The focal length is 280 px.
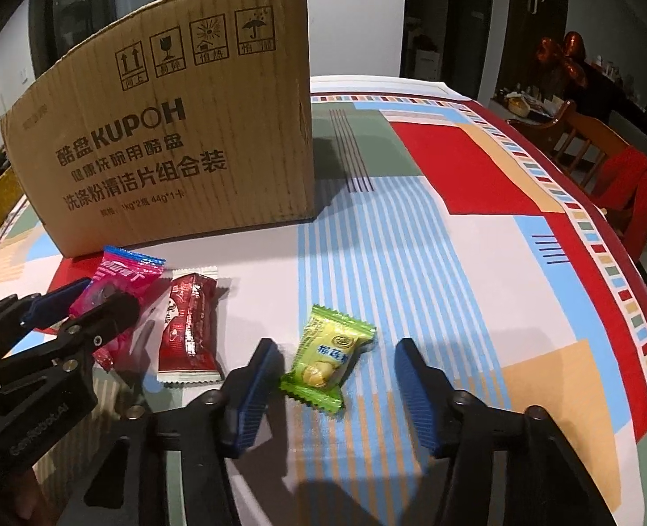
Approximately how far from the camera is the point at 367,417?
10.3cm

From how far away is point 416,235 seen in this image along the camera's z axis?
170mm

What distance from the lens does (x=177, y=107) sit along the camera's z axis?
0.107m

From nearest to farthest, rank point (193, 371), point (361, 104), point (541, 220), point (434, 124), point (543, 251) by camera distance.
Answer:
point (193, 371) < point (543, 251) < point (541, 220) < point (434, 124) < point (361, 104)

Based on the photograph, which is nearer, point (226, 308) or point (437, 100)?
point (226, 308)

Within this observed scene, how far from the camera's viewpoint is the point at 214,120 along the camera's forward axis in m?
0.117

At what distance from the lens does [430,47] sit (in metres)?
2.318

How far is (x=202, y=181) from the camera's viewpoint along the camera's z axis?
142mm

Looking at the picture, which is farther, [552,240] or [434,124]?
[434,124]

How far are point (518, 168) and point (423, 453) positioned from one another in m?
0.293

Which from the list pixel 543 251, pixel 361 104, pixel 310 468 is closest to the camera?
pixel 310 468

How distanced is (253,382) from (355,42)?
1.354m

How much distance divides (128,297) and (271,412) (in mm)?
93

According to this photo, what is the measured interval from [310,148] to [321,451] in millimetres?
146

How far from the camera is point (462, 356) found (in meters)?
0.117

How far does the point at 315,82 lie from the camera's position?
47.0cm

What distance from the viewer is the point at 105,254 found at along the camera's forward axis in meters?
0.140

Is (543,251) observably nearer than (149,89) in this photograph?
No

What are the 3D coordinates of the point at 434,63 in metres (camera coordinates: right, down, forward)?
(1.256, -2.352, 2.415)

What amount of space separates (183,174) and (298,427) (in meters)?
0.142

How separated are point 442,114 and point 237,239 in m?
0.344

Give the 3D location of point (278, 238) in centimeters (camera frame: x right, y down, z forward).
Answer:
(-2.9, -1.5, 17.2)

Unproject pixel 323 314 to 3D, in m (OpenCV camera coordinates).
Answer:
(0.000, 0.022, 0.117)
